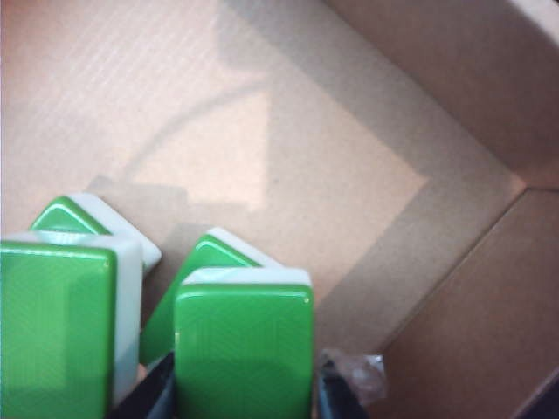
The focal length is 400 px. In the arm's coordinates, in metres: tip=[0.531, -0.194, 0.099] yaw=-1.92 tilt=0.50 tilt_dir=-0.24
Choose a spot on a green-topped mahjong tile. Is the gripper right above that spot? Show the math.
Green-topped mahjong tile: at (245, 341)
Where the gripper would land: (248, 369)
Error right in the image ≈ 0.000 m
Error up in the image ≈ 0.009 m
Image right, in the arm's axes = (cos(yaw), sin(yaw)) = (cos(-1.92), sin(-1.92)) = (-0.342, -0.940)
Image up, in the arm's axes = (-sin(yaw), cos(yaw)) = (0.940, -0.342)
Move = error right · image right + error up · image up = 0.000 · (-0.342, -0.940) + 0.009 · (0.940, -0.342) = (0.008, -0.003) m
Target = tip + move = (0.531, -0.194) + (0.008, -0.003) = (0.539, -0.197) m
Distance to move = √(0.008² + (-0.003)²) = 0.009 m
Lined up (within 0.02 m)? 0.009 < 0.02, so yes
